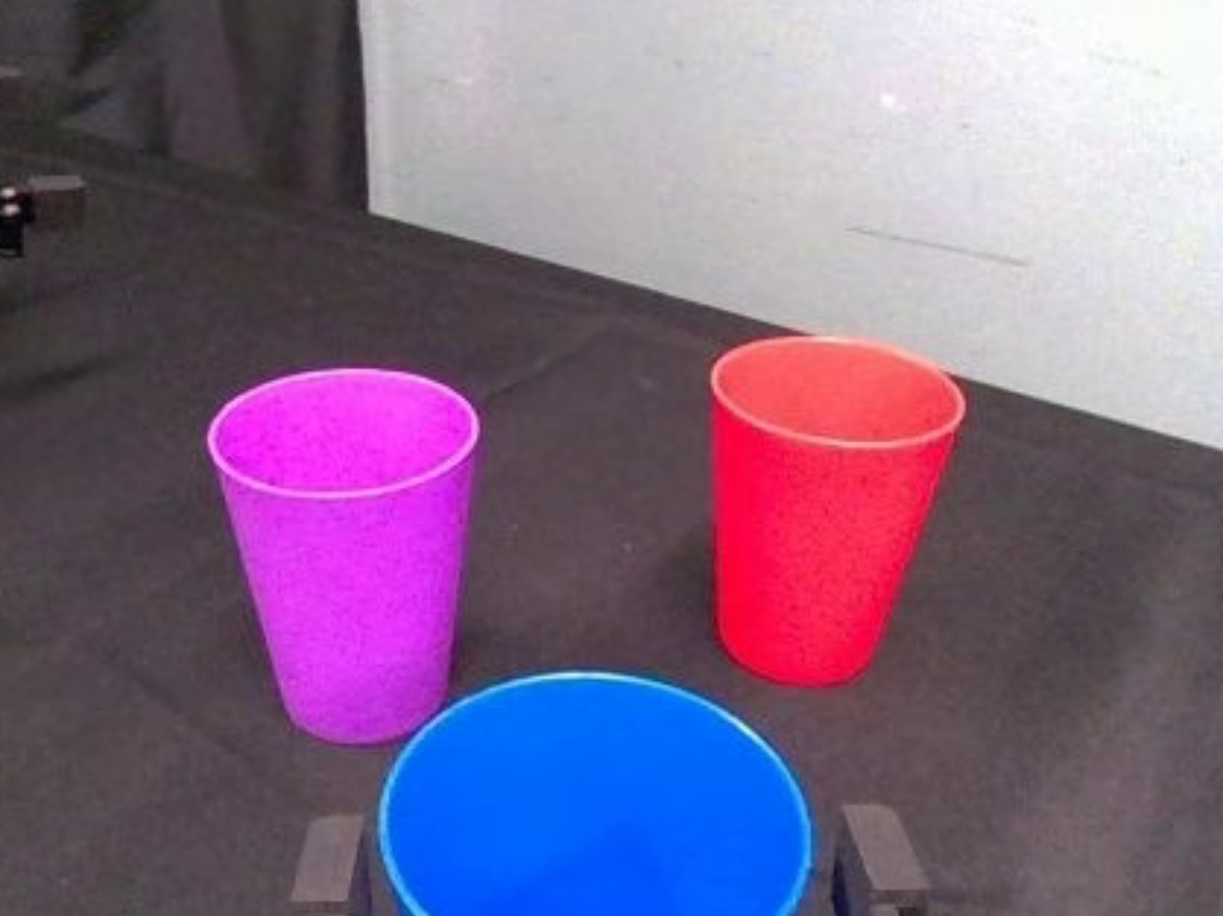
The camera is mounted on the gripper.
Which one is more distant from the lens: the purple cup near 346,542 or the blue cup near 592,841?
The purple cup is further.
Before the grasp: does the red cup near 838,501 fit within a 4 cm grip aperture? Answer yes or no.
no
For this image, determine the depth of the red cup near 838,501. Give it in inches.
Close to 11.0 in.
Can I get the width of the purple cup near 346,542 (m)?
Close to 0.054 m.
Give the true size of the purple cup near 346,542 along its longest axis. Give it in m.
0.096 m, roughly.
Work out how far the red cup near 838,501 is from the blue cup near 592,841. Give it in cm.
Somewhere around 11.7 cm.
